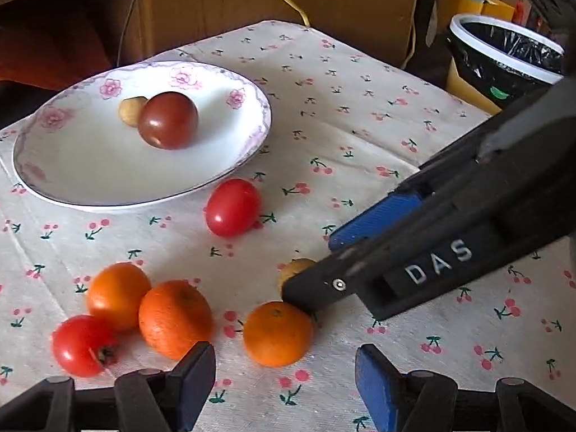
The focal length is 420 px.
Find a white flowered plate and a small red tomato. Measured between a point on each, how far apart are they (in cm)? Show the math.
White flowered plate: at (75, 155), depth: about 26.0 cm
Small red tomato: at (234, 203), depth: about 22.1 cm
Offset across the image: about 12.6 cm
Depth offset = 26.0 - 22.1 = 3.9 cm
Total distance = sqrt(offset across the image^2 + depth offset^2) = sqrt(12.6^2 + 3.9^2) = 13.2 cm
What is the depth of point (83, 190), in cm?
23.7
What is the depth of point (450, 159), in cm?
17.9
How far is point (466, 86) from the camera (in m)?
0.547
